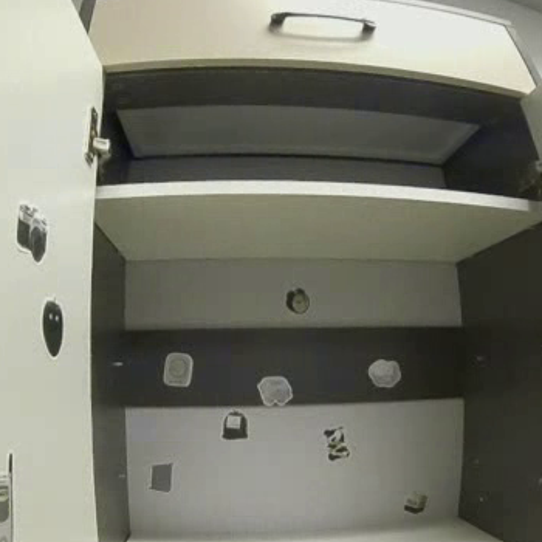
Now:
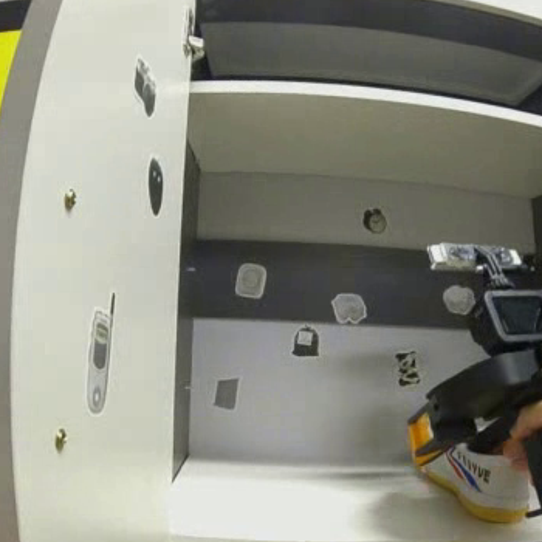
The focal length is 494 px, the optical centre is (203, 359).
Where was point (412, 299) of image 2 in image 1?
[337, 377]
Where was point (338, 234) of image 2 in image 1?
[262, 317]
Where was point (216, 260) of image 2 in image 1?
[143, 352]
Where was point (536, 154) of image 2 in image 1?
[454, 224]
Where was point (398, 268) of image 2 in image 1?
[322, 347]
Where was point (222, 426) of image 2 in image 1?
[159, 508]
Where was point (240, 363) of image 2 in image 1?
[173, 448]
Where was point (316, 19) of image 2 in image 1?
[231, 99]
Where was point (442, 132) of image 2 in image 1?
[355, 216]
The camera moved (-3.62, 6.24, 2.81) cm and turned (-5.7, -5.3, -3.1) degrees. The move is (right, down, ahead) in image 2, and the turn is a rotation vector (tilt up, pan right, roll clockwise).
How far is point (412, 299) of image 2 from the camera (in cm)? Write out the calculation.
Match in image 1: (337, 377)
Lens distortion: too large to triangulate
Depth by eye ≈ 62.3 cm
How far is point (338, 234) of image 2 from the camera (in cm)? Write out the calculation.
Match in image 1: (262, 317)
Lens distortion: too large to triangulate
Depth by eye ≈ 62.7 cm
